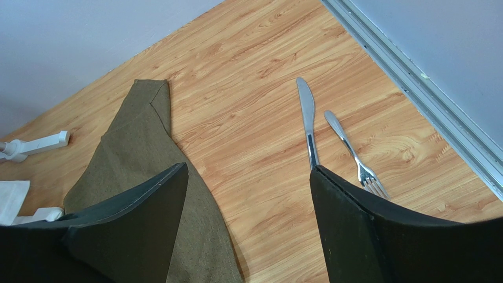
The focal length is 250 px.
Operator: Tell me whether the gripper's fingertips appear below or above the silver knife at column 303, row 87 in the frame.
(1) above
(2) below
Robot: 2
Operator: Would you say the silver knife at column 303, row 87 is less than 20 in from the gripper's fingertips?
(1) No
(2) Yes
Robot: 2
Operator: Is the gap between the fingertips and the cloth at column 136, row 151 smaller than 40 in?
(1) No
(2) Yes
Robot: 2
